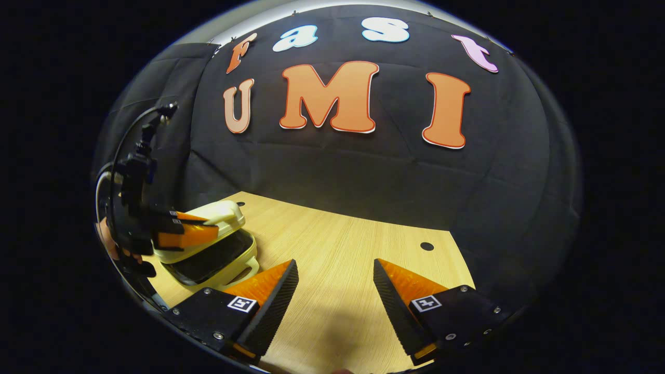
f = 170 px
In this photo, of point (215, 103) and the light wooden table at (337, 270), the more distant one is point (215, 103).
